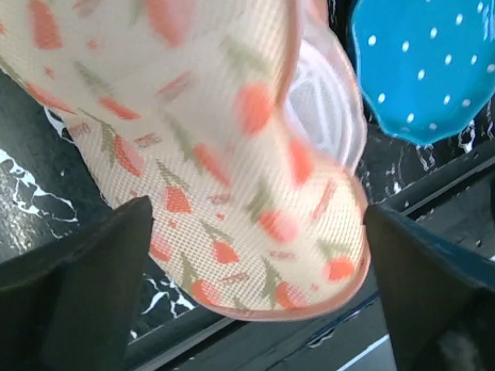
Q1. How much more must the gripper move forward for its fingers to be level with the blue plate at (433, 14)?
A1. 24.9 cm

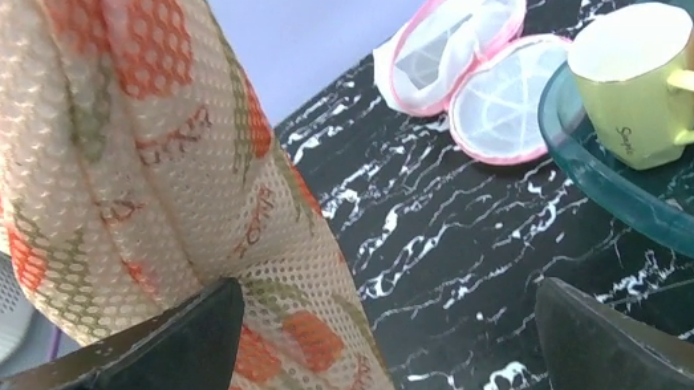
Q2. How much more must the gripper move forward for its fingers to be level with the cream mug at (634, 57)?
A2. 23.4 cm

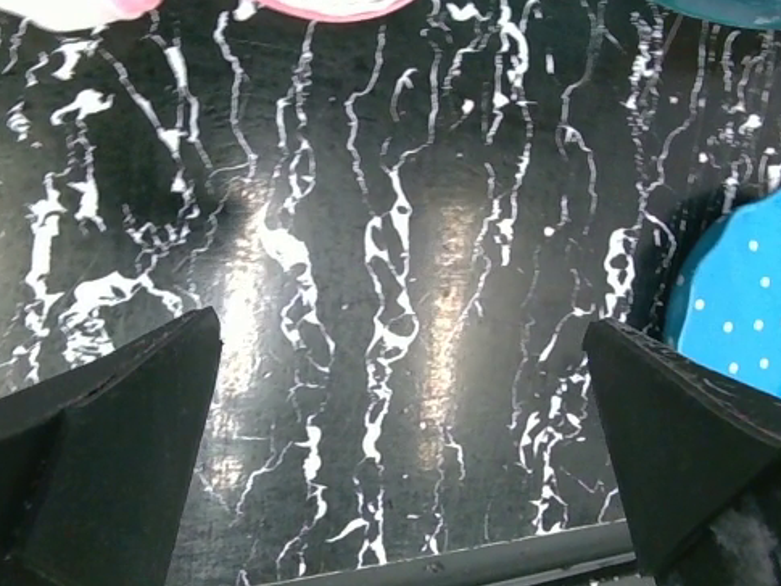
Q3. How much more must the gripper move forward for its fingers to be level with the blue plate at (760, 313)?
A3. 18.1 cm

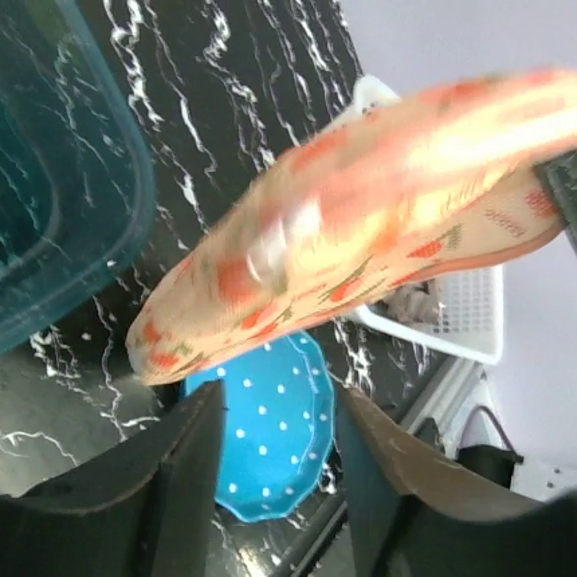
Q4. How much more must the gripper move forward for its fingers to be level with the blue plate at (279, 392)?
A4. 20.9 cm

